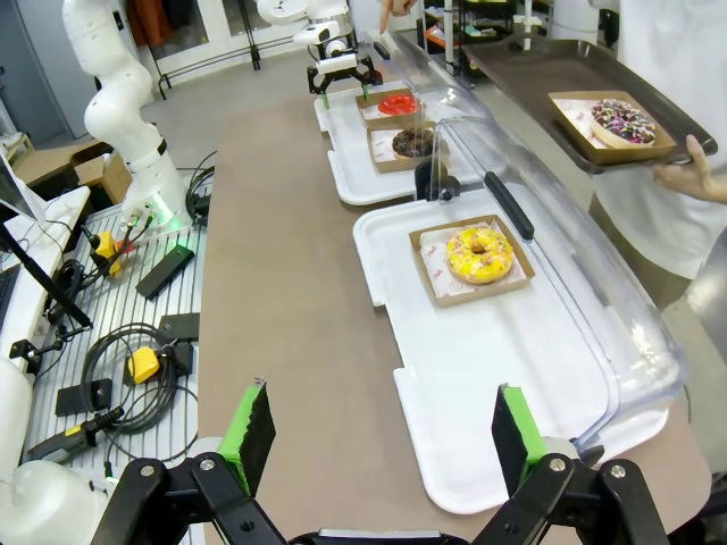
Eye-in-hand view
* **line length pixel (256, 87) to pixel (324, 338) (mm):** 3182
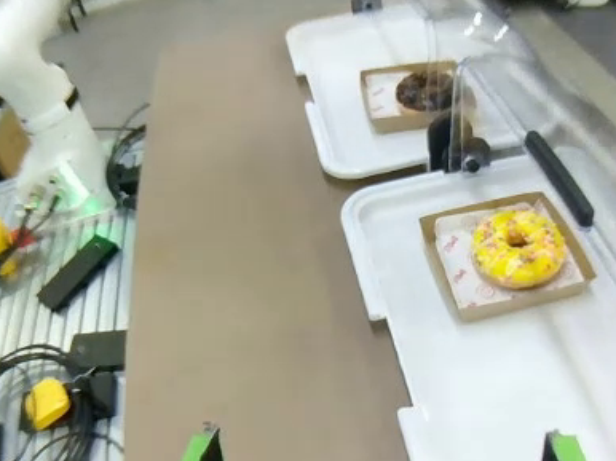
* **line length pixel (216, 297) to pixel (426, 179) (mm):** 269
